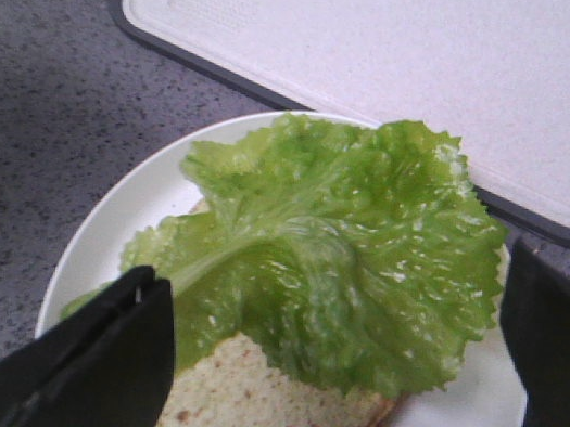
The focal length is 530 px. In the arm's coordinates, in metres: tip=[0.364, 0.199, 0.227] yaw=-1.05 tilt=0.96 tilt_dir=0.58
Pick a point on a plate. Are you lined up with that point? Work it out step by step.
Plate: pixel (486, 397)
Spot straight below the gripper: (355, 373)
Error right in the image ≈ 0.045 m
Error up in the image ≈ -0.003 m
Image right, in the arm's axes = (cos(yaw), sin(yaw)) = (cos(-1.05), sin(-1.05)) = (0.498, -0.867)
Image up, in the arm's axes = (-sin(yaw), cos(yaw)) = (0.867, 0.498)
Move = error right × image right + error up × image up = 0.045 × (0.498, -0.867) + (-0.003) × (0.867, 0.498) = (0.020, -0.041) m
Goal = tip + move = (0.364, 0.199) + (0.020, -0.041) = (0.384, 0.158) m
Length of the move = √(0.020² + (-0.041)²) = 0.046 m
Lined up (within 0.02 m)? 0.046 ≥ 0.02, so no
